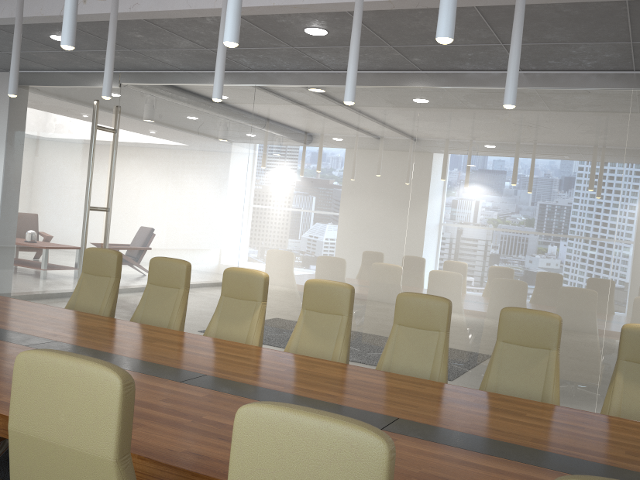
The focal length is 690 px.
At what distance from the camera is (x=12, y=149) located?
31.6 feet

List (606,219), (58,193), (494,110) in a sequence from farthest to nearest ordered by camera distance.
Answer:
(58,193)
(494,110)
(606,219)

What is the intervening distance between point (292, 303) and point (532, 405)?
388 centimetres

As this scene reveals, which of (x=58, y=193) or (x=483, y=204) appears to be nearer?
(x=483, y=204)

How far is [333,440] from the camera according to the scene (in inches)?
65.1

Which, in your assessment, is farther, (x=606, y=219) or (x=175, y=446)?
(x=606, y=219)

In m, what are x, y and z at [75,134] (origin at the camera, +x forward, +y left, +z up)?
(9.13, 3.21, 1.39)

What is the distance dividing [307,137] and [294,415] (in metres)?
6.11

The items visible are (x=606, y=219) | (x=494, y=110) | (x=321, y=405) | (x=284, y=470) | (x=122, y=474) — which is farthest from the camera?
(x=494, y=110)

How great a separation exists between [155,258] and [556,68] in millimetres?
4084

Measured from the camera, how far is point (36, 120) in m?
9.44

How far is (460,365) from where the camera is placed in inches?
268

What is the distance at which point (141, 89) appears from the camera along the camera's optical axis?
8.65 meters

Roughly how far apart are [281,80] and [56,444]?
6176mm

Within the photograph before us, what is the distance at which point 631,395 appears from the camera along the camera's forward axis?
14.8 ft

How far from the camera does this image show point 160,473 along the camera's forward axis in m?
2.66

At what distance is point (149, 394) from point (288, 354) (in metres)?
1.51

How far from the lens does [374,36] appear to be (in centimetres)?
590

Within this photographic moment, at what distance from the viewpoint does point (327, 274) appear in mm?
7470

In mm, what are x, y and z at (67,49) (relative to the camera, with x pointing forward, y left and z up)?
(3557, 1290, 977)

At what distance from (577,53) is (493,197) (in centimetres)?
157

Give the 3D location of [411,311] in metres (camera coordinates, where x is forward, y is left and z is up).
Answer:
(5.18, -0.70, -0.54)

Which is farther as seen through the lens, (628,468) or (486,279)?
(486,279)
